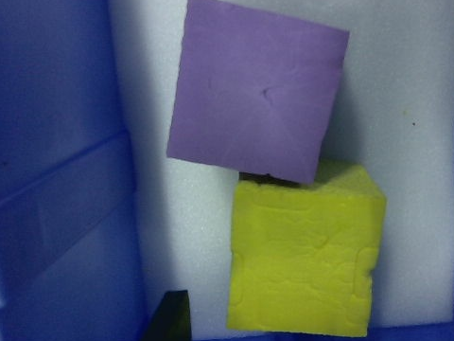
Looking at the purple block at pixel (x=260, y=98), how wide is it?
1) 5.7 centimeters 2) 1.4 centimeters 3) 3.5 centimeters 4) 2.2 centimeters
1) 5.7 centimeters
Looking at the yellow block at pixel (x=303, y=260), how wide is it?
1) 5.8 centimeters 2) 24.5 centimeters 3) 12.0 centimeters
1) 5.8 centimeters
